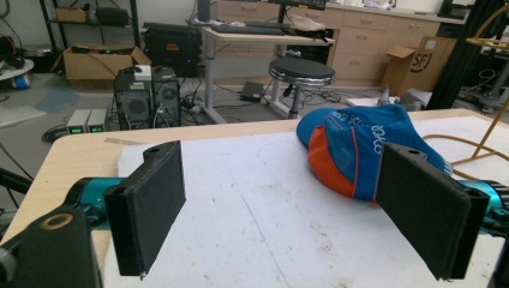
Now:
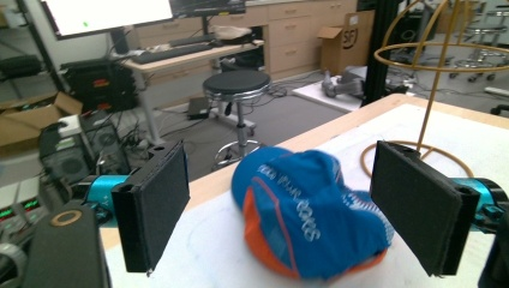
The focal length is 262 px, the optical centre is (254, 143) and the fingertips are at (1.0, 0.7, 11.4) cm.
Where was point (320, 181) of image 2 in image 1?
[392, 120]
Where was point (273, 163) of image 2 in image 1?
[345, 110]
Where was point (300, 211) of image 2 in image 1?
[374, 131]
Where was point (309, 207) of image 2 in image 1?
[382, 129]
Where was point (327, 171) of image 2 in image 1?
[401, 113]
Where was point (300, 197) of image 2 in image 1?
[373, 125]
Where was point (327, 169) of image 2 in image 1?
[401, 112]
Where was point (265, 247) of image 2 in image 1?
[329, 164]
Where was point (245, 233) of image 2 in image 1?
[308, 157]
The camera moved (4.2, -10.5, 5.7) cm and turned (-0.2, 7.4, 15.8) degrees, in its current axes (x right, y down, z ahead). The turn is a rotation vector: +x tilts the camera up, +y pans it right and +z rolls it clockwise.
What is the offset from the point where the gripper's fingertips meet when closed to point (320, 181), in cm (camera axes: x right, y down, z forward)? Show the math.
Same point in image 1: (392, 120)
Lens distortion: small
Without the rotation = (392, 120) rotated by (0.2, -7.4, -15.8) degrees = (341, 90)
Shift in y = 90 - 181 = -91 px
Pixels from centre = 90 - 143 = -53 px
Depth = (focal length * move down - pixels from centre * move ahead) / shift = (262 * (-10.5) - (-53) * 5.7) / (-91) = (-2751 - (-302.1)) / (-91) = -2448.9 / (-91) = 26.9 cm
Right of the camera = (x - centre x) * depth / focal length = (320 - 254) * 26.9 / 262 = 6.8 cm
Down from the camera = (y - centre y) * depth / focal length = (181 - 143) * 26.9 / 262 = 3.9 cm
From the fingertips = (right, down, depth) - fingertips = (6.8, 3.9, 26.9) - (1.0, 0.7, 11.4) = (5.8, 3.2, 15.5) cm
Would the fingertips close on that exact spot? no
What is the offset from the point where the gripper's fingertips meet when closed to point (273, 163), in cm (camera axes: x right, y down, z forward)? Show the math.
Same point in image 1: (345, 110)
Lens distortion: small
Without the rotation = (345, 110) rotated by (0.2, -7.4, -15.8) degrees = (297, 92)
Shift in y = 92 - 163 = -71 px
Pixels from centre = 92 - 143 = -51 px
Depth = (focal length * move down - pixels from centre * move ahead) / shift = (262 * (-10.5) - (-51) * 5.7) / (-71) = (-2751 - (-290.7)) / (-71) = -2460.3 / (-71) = 34.7 cm
Right of the camera = (x - centre x) * depth / focal length = (273 - 254) * 34.7 / 262 = 2.5 cm
Down from the camera = (y - centre y) * depth / focal length = (163 - 143) * 34.7 / 262 = 2.6 cm
From the fingertips = (right, down, depth) - fingertips = (2.5, 2.6, 34.7) - (1.0, 0.7, 11.4) = (1.5, 1.9, 23.3) cm
Would the fingertips close on that exact spot? no
